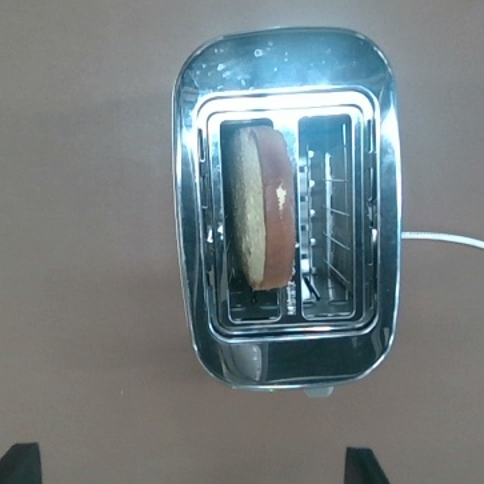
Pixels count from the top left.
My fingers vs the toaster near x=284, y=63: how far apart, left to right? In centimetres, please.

4.6 centimetres to the right

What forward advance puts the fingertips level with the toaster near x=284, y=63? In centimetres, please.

19.3 centimetres

